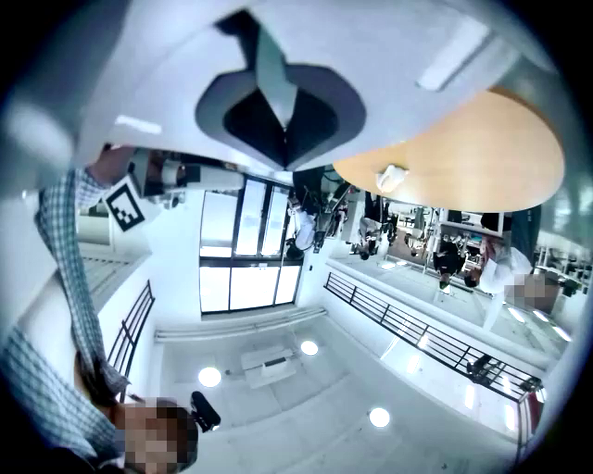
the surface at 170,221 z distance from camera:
2.36 m
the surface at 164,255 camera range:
2.38 m
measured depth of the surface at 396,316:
2.86 m
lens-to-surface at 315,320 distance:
4.78 m
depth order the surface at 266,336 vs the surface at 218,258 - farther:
The surface at 266,336
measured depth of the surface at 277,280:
4.19 m
